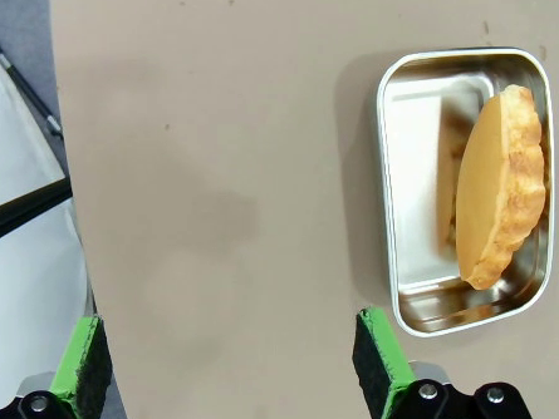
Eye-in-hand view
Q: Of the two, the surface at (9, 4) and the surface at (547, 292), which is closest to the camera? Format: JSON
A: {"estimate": "surface at (547, 292)"}
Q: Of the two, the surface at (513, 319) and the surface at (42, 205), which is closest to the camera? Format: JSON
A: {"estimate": "surface at (513, 319)"}
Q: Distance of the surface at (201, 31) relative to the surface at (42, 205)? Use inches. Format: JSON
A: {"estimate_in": 19.9}
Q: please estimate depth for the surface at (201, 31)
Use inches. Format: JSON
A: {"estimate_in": 11.4}
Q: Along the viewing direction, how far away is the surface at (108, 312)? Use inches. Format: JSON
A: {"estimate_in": 13.0}
